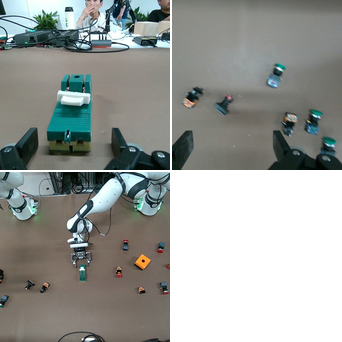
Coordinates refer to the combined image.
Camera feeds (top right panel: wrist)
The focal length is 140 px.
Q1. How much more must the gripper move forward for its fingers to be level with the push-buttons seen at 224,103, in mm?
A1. 300 millimetres.

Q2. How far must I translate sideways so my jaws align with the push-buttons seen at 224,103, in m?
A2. Left by 0.04 metres.

